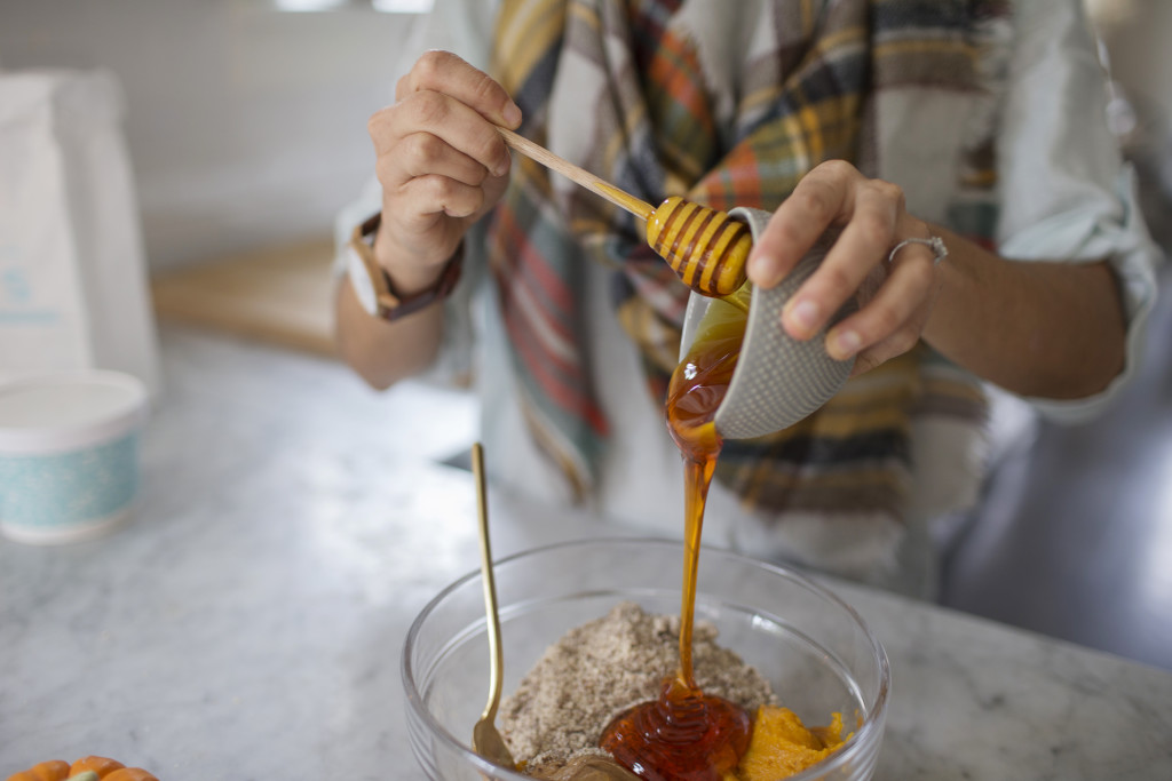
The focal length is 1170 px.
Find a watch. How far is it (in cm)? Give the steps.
Position in the image: (380, 280)
Endpoints: (347, 258), (444, 297)
Size in pixels = √((444 - 347)² + (297 - 258)²) = 105 px
Physical size ≈ 5.9 cm
Distance = focal length × physical size / size in pixels = 1170 × 5.9 / 105 = 65.7 cm
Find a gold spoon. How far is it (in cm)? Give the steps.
Position in the image: (496, 653)
Endpoints: (480, 443), (496, 764)
Size in pixels = √((496 - 480)² + (764 - 443)²) = 321 px
Physical size ≈ 13.8 cm
Distance = focal length × physical size / size in pixels = 1170 × 13.8 / 321 = 50.3 cm
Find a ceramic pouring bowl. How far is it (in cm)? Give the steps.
Position in the image: (774, 355)
Endpoints: (769, 214), (771, 432)
Size in pixels = √((771 - 769)² + (432 - 214)²) = 218 px
Physical size ≈ 7.7 cm
Distance = focal length × physical size / size in pixels = 1170 × 7.7 / 218 = 41.3 cm
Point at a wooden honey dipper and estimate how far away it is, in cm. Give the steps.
Position in the image: (668, 226)
Endpoints: (497, 128), (743, 271)
Size in pixels = √((743 - 497)² + (271 - 128)²) = 285 px
Physical size ≈ 10.7 cm
Distance = focal length × physical size / size in pixels = 1170 × 10.7 / 285 = 43.9 cm
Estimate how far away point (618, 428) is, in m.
0.81
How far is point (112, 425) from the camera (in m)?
0.67
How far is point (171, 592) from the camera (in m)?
0.64
